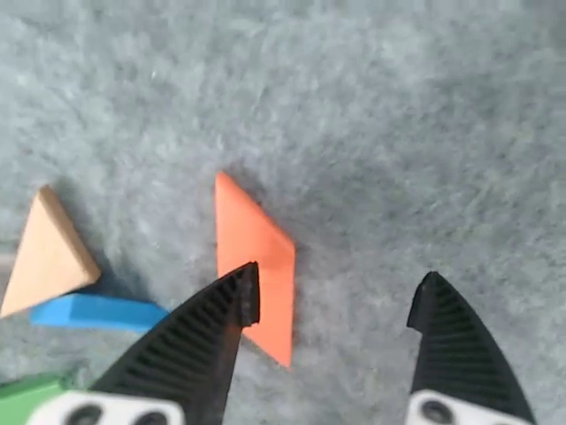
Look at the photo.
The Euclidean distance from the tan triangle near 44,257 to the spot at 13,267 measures 1.9 centimetres.
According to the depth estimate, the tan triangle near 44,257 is 12.9 centimetres from the camera.
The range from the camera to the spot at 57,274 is 13.1 centimetres.
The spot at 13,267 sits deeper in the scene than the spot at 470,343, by 4.6 centimetres.
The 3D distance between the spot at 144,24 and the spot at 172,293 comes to 8.8 centimetres.
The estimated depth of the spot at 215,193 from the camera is 13.2 centimetres.
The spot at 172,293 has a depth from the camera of 14.4 centimetres.
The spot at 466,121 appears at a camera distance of 12.9 centimetres.
